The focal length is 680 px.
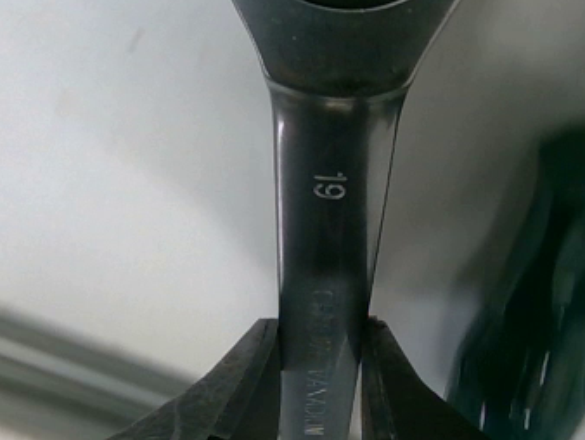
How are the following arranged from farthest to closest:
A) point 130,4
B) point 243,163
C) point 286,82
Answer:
point 243,163
point 130,4
point 286,82

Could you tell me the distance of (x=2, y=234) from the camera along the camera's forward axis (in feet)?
0.54

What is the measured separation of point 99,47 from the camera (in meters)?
0.12

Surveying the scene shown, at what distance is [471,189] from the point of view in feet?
0.43

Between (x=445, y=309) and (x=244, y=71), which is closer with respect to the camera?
(x=244, y=71)

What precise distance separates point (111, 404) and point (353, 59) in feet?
0.55

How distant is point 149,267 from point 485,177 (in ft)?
0.27

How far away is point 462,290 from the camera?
0.501ft

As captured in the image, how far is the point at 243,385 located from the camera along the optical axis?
0.10 meters

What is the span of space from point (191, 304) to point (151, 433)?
9.1 centimetres

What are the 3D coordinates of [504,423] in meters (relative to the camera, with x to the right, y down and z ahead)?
(0.046, 0.044, 0.143)

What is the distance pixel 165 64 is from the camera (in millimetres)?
124

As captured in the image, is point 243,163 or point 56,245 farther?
point 56,245

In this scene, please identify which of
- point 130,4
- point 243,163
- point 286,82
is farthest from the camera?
point 243,163

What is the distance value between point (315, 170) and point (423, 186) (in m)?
0.04

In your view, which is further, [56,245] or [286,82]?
[56,245]

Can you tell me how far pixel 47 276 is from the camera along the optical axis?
0.567 feet

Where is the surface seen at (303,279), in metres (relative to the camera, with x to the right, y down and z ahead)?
(0.002, 0.010, 0.118)

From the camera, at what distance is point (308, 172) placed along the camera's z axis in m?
0.10

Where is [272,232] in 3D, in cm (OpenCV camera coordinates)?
(-0.4, 0.3, 14.9)

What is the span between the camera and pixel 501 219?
0.446 feet

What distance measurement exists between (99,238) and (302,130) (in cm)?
7.9

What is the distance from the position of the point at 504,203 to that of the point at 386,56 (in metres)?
0.06
